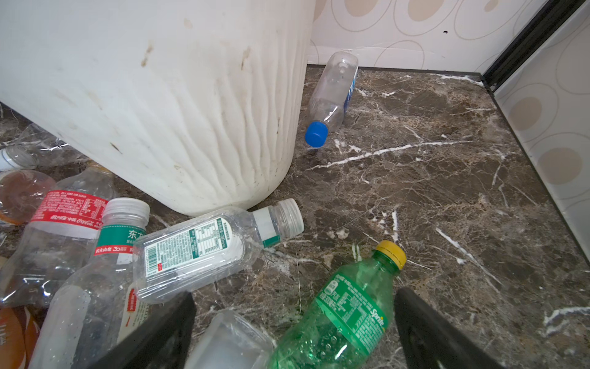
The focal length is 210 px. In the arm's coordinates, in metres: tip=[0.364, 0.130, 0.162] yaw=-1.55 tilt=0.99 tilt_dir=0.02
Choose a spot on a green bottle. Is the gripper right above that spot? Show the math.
Green bottle: pixel (335, 337)
Going straight down, the gripper lands at: (291, 306)
Error right in the picture ≈ 0.036 m
Error up in the picture ≈ -0.022 m
Picture right, in the arm's axes = (cos(yaw), sin(yaw)) = (cos(-1.55), sin(-1.55)) = (0.021, -1.000)
Picture up, in the arm's axes = (-sin(yaw), cos(yaw)) = (1.000, 0.021)
Move = error right · picture right + error up · picture up = 0.036 · (0.021, -1.000) + (-0.022) · (1.000, 0.021) = (-0.021, -0.036) m
Target = tip + move = (0.364, 0.130) + (-0.021, -0.036) = (0.343, 0.094) m
Length of the move = √((-0.021)² + (-0.036)²) = 0.042 m
Lined up (within 0.02 m)? 0.042 ≥ 0.02, so no
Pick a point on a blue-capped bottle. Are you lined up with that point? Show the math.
Blue-capped bottle: pixel (332, 93)
Going straight down, the gripper lands at: (291, 306)
Error right in the picture ≈ 0.058 m
Error up in the picture ≈ 0.250 m
Picture right, in the arm's axes = (cos(yaw), sin(yaw)) = (cos(-1.55), sin(-1.55)) = (0.021, -1.000)
Picture up, in the arm's axes = (-sin(yaw), cos(yaw)) = (1.000, 0.021)
Move = error right · picture right + error up · picture up = 0.058 · (0.021, -1.000) + 0.250 · (1.000, 0.021) = (0.251, -0.053) m
Target = tip + move = (0.364, 0.130) + (0.251, -0.053) = (0.615, 0.077) m
Length of the move = √(0.251² + (-0.053)²) = 0.257 m
Lined up (within 0.02 m)? 0.257 ≥ 0.02, so no
